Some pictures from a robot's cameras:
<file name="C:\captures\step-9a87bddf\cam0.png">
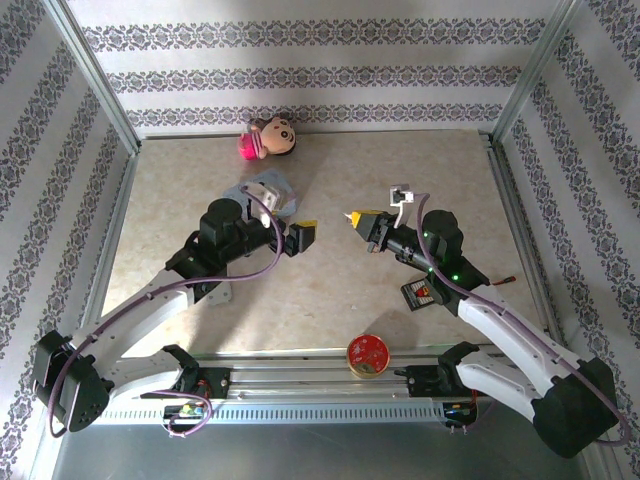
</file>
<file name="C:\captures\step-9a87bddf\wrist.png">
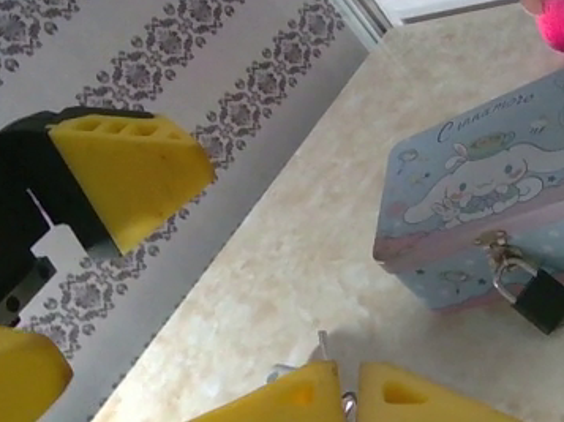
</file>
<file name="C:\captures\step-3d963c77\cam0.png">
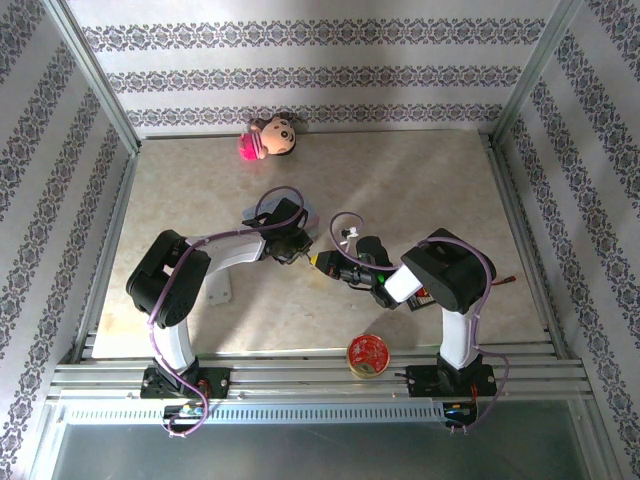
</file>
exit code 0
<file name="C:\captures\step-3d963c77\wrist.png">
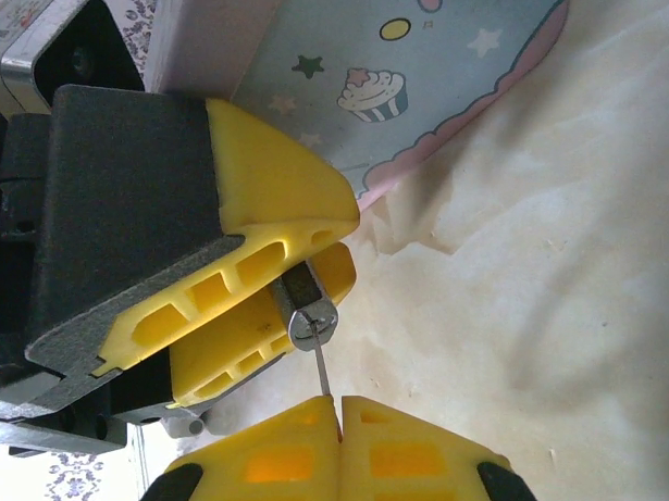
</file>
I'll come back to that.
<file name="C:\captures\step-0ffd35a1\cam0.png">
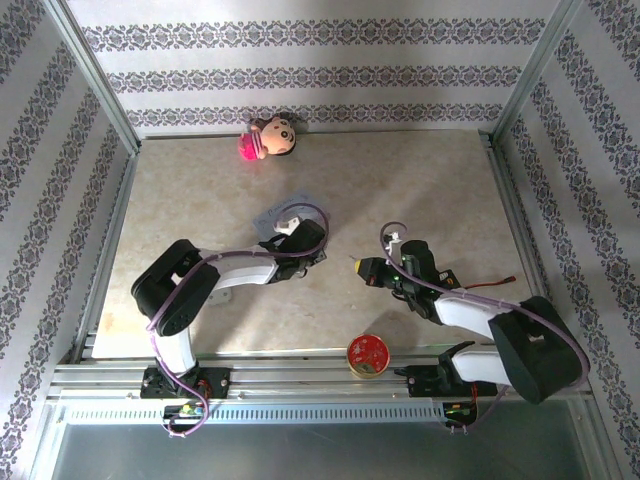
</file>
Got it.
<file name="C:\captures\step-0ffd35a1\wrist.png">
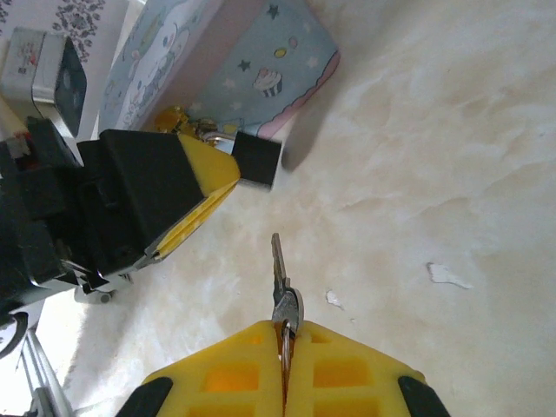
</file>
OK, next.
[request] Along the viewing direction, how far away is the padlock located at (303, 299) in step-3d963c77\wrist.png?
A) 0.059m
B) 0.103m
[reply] B)
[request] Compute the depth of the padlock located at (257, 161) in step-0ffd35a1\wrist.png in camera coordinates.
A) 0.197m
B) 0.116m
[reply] A)
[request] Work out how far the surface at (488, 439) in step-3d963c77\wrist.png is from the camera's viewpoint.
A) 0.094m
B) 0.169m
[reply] A)
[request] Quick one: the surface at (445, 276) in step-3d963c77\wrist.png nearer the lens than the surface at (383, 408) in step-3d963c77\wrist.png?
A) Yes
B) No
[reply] B)
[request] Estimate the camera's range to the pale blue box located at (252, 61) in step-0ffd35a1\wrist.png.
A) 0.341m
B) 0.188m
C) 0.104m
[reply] B)
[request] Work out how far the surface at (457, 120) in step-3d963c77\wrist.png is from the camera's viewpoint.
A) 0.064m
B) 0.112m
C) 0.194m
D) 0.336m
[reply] B)
